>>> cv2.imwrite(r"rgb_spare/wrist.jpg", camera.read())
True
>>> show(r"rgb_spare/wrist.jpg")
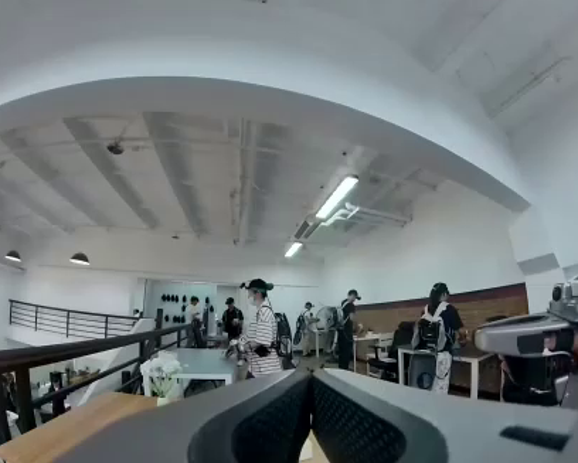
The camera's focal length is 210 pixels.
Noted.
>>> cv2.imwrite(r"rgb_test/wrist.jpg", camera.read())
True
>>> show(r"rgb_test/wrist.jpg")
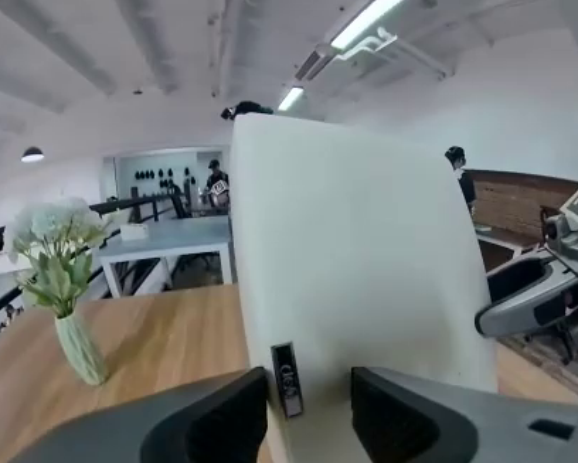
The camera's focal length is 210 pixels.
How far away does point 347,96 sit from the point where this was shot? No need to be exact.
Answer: 15 feet.
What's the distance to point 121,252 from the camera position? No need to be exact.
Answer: 4 feet.
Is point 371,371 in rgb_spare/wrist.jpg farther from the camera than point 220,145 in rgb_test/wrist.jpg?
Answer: No.
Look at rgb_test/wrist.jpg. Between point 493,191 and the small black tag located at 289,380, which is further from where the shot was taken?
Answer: Point 493,191.
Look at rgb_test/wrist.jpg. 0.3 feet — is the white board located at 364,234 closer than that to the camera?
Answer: No.
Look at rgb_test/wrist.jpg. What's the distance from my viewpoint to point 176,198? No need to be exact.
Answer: 9 feet.
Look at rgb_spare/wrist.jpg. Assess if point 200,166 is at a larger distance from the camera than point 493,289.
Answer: Yes.
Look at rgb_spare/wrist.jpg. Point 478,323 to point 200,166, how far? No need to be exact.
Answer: 16 feet.
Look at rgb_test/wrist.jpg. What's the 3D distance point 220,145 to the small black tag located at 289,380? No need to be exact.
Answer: 20 feet.
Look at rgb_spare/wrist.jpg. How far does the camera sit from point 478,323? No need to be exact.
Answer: 7 feet.
